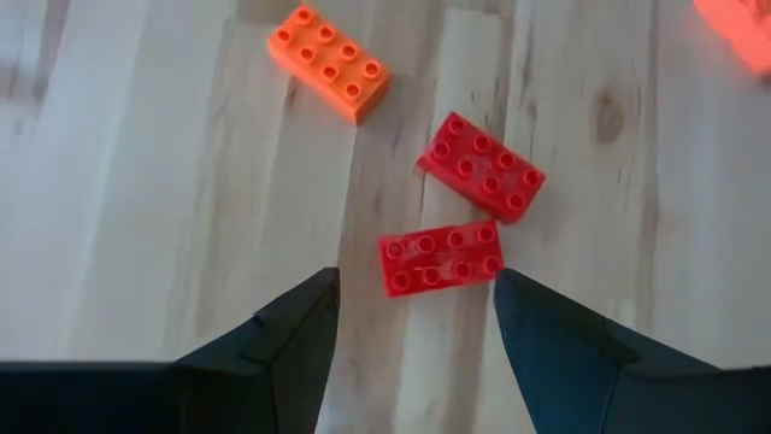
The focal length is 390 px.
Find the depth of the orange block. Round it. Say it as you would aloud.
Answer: Twenty-one centimetres
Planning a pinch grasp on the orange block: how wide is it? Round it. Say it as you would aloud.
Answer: Three centimetres
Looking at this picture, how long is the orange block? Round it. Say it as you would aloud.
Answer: Seven centimetres
